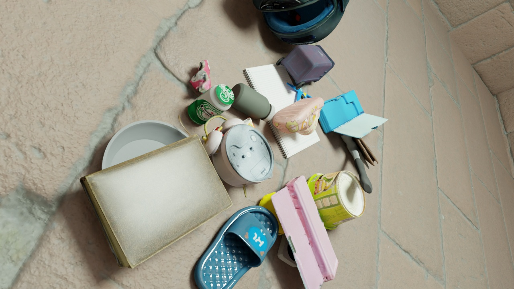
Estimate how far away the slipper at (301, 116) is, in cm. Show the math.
Edges: (273, 116), (319, 116)
Real size across the view ~ 11.7 cm
Size in the image = 319 - 273 = 46 px
Focal length ~ 370 px
Distance from the camera = focal length * real size / size in the image = 370 * 11.7 / 46 = 94.1 cm
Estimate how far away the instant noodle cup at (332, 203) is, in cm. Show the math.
Edges: (314, 174), (335, 228)
Real size across the view ~ 14.6 cm
Size in the image = sqrt((335 - 314)**2 + (228 - 174)**2) = 58 px
Distance from the camera = focal length * real size / size in the image = 370 * 14.6 / 58 = 93.1 cm
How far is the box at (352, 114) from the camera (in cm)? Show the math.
Edges: (319, 119), (387, 119)
Real size across the view ~ 21.3 cm
Size in the image = 387 - 319 = 68 px
Distance from the camera = focal length * real size / size in the image = 370 * 21.3 / 68 = 115.9 cm
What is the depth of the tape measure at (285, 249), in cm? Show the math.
Edges: (283, 235), (294, 267)
Real size across the view ~ 7.5 cm
Size in the image = sqrt((294 - 283)**2 + (267 - 235)**2) = 34 px
Distance from the camera = focal length * real size / size in the image = 370 * 7.5 / 34 = 81.6 cm
